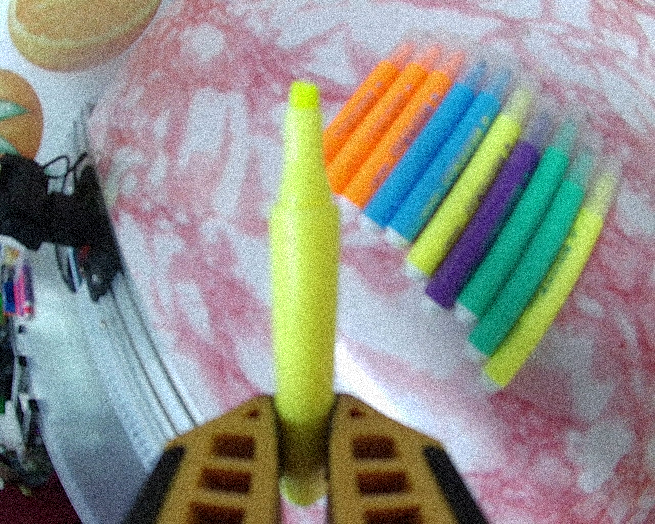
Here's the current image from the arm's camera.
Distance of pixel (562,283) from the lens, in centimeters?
11.9
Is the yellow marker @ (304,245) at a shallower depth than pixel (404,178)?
Yes.
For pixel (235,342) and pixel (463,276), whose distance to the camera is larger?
pixel (235,342)
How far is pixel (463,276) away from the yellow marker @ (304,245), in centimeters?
10.7
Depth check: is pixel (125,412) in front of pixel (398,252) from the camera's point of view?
No.
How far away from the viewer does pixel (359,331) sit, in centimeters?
17.8
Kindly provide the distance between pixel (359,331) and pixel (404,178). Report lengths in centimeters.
8.3
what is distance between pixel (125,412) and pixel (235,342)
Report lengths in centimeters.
18.4
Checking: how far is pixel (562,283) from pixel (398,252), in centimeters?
8.8
